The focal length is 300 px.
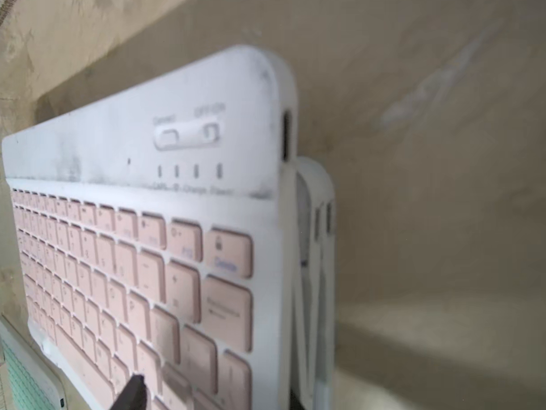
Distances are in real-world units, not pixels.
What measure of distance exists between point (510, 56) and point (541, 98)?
1.0 centimetres

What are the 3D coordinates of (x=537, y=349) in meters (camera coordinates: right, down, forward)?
(0.057, 0.031, 0.080)

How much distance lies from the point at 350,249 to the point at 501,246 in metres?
0.03

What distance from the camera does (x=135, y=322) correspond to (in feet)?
0.31

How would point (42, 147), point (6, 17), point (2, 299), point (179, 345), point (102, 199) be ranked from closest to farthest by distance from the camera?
point (179, 345)
point (102, 199)
point (42, 147)
point (6, 17)
point (2, 299)

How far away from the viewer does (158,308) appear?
86mm

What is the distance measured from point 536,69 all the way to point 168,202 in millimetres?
83

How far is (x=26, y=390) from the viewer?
1.119 feet

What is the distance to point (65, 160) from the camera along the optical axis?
0.12 meters

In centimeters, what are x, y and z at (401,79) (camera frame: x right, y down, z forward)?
(3.1, -2.9, 8.7)

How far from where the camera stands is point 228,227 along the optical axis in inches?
2.59

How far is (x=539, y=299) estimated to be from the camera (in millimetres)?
79

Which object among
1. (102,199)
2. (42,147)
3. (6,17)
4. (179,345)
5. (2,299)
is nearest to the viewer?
(179,345)

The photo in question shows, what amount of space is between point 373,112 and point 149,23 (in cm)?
10.6

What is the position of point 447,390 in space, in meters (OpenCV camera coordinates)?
(0.045, 0.047, 0.090)

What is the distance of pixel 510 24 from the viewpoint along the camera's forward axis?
77 millimetres

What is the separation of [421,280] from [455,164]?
0.095ft

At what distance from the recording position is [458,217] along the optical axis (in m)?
0.09

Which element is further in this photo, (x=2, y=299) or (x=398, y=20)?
(x=2, y=299)

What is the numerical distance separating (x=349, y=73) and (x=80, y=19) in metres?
0.16

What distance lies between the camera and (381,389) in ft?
0.32

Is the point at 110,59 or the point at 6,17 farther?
the point at 6,17

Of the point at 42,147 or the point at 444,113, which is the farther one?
the point at 42,147
